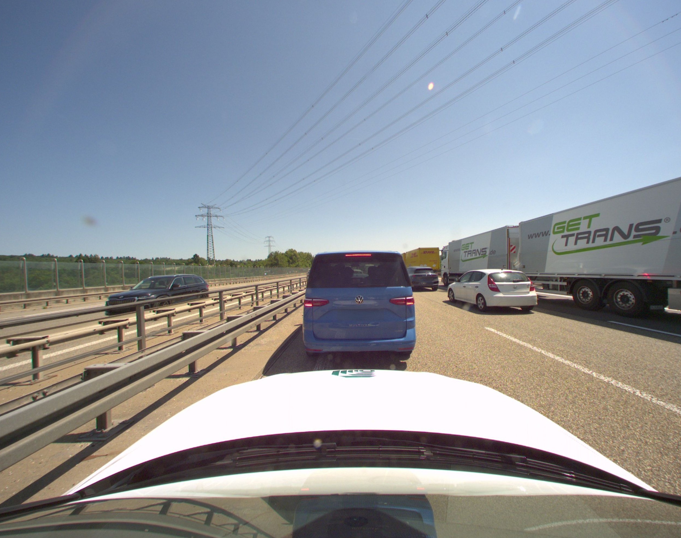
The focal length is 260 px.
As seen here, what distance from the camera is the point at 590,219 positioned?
862 cm

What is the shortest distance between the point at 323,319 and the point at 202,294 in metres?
2.95

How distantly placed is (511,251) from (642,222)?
20.4 feet

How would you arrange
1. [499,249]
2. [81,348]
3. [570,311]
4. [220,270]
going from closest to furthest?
[81,348] → [570,311] → [499,249] → [220,270]

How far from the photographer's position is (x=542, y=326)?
6658 millimetres

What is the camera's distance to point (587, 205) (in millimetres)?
8630

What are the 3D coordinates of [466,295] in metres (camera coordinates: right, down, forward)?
(5.00, 1.02, 10.24)

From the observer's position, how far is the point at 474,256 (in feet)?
55.6

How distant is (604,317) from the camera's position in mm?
7354

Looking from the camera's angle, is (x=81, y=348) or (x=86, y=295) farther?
(x=86, y=295)

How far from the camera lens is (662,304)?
22.6ft

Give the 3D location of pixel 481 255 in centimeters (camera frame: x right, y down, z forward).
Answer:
(873, -80, 1604)

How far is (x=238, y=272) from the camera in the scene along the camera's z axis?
184 feet

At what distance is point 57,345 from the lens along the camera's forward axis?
13.2ft

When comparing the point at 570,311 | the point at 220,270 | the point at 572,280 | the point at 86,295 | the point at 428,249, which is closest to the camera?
the point at 570,311

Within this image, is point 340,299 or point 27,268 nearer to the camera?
point 340,299

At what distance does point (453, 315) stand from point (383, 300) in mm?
5168

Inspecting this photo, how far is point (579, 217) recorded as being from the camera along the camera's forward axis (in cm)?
903

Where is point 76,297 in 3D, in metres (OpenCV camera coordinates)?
(-21.49, 2.28, 22.28)

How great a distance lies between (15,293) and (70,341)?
77.1 feet

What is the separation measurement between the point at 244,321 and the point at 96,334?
2.88m

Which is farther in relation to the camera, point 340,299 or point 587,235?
point 587,235

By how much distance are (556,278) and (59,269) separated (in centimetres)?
3382
